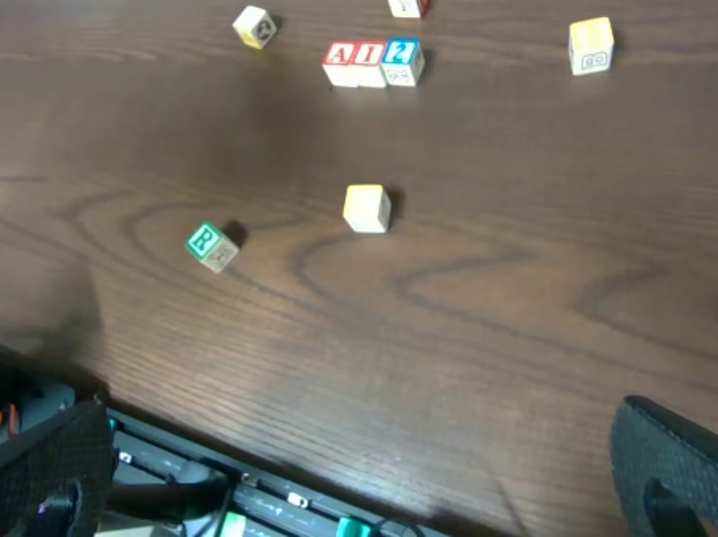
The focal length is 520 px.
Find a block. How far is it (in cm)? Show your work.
Position in the image: (591, 43)
Edges: (591, 19), (591, 72)
Size in pixels = 72 - 19 = 53 px
Actual size ~ 4.1 cm
Depth = focal length * actual size / size in pixels = 520 * 4.1 / 53 = 40.2 cm
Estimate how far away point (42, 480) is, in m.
0.08
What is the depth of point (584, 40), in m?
0.42
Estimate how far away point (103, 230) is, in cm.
55.1
